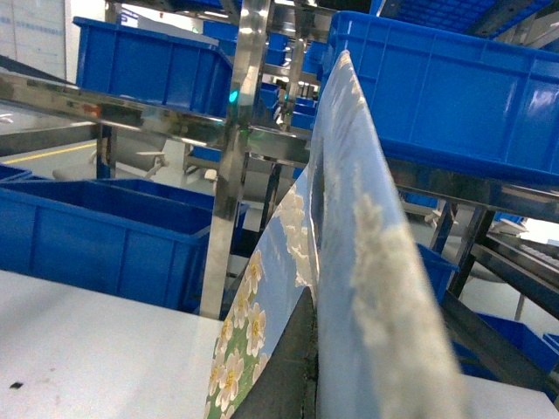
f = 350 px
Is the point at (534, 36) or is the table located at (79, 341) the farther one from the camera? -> Of the point at (534, 36) and the table located at (79, 341), the one sitting further away is the point at (534, 36).
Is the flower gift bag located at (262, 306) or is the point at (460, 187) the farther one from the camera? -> Of the flower gift bag located at (262, 306) and the point at (460, 187), the one sitting further away is the point at (460, 187).
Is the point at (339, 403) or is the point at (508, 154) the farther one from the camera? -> Of the point at (339, 403) and the point at (508, 154), the one sitting further away is the point at (508, 154).
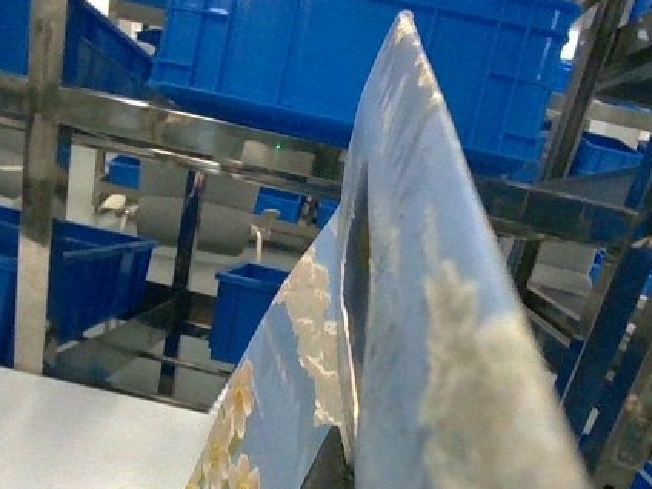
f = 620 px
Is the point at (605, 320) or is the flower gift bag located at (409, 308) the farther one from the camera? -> Of the point at (605, 320) and the flower gift bag located at (409, 308), the one sitting further away is the point at (605, 320).
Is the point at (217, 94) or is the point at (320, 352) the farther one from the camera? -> Of the point at (217, 94) and the point at (320, 352), the one sitting further away is the point at (217, 94).
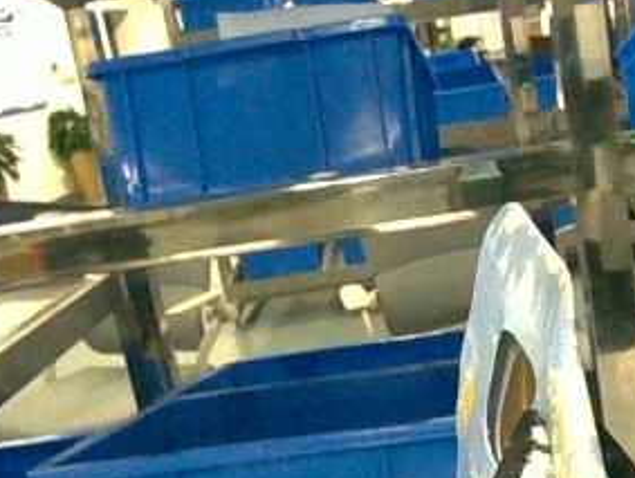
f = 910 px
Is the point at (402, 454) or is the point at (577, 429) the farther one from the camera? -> Of the point at (402, 454) and the point at (577, 429), the one sitting further away is the point at (402, 454).
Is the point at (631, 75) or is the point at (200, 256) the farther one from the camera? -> Of the point at (631, 75) and the point at (200, 256), the one sitting further away is the point at (631, 75).
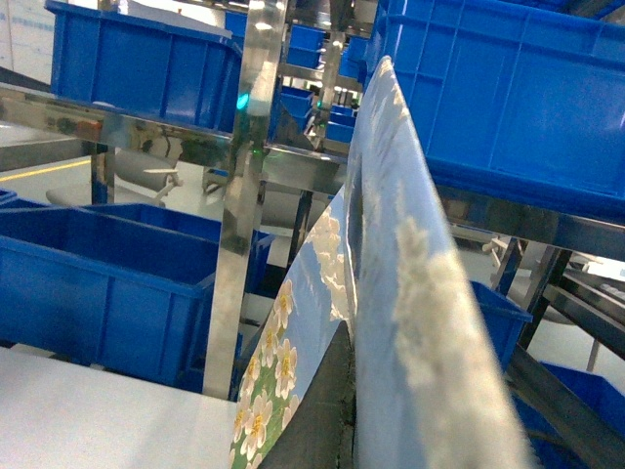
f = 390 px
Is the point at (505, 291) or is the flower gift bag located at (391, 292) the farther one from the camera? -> Of the point at (505, 291) and the flower gift bag located at (391, 292), the one sitting further away is the point at (505, 291).
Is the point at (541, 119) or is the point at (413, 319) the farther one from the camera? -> Of the point at (541, 119) and the point at (413, 319), the one sitting further away is the point at (541, 119).
